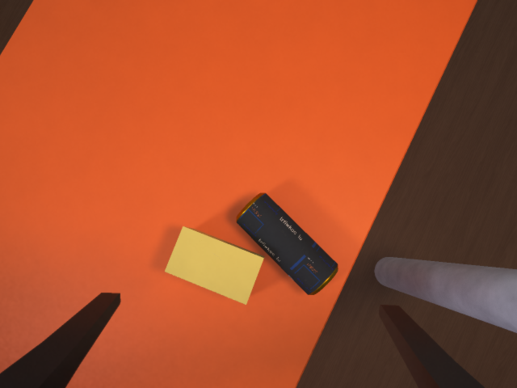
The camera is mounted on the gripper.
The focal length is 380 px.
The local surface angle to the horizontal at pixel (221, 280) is 0 degrees.
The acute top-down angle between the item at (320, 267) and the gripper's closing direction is 43 degrees.
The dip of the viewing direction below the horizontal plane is 82 degrees.
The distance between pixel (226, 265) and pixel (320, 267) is 0.110 metres.
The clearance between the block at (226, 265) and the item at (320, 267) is 0.005 metres.
